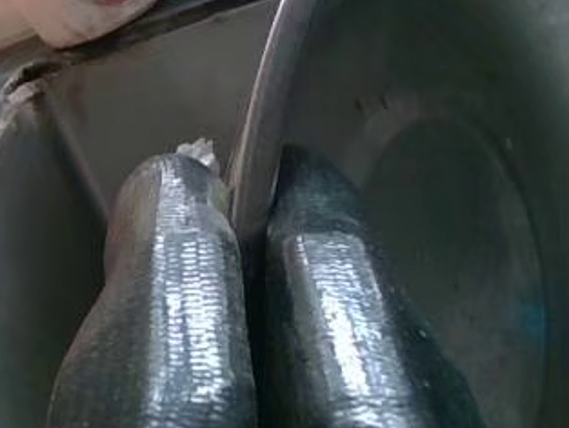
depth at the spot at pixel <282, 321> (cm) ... 7.0
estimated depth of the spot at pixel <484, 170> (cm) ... 19.2
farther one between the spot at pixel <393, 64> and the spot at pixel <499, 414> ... spot at pixel <499, 414>
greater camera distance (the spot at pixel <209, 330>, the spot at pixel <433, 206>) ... spot at pixel <433, 206>
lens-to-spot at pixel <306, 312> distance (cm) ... 6.8
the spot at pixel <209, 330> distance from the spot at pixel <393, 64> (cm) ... 11.4
